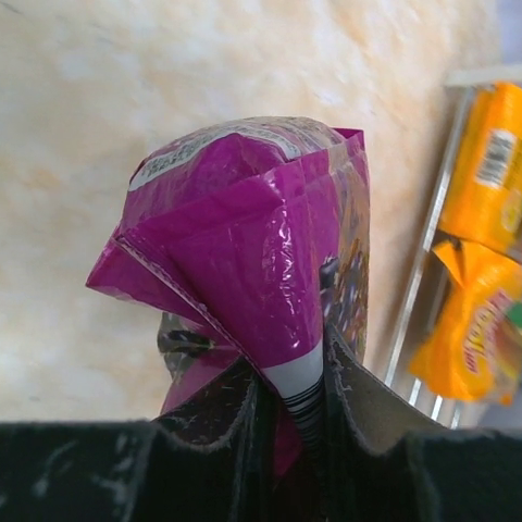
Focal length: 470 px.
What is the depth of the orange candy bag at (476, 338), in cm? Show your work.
Actual size ~ 12.2 cm
Opposite edges: (463, 399), (495, 253)
Size in the image = sqrt((495 - 463)**2 + (399 - 253)**2) = 149 px
Distance = focal length * actual size / size in the image = 470 * 12.2 / 149 = 38.5 cm
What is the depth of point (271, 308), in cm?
9.7
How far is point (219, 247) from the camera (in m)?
0.097
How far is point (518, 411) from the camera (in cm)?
75.5
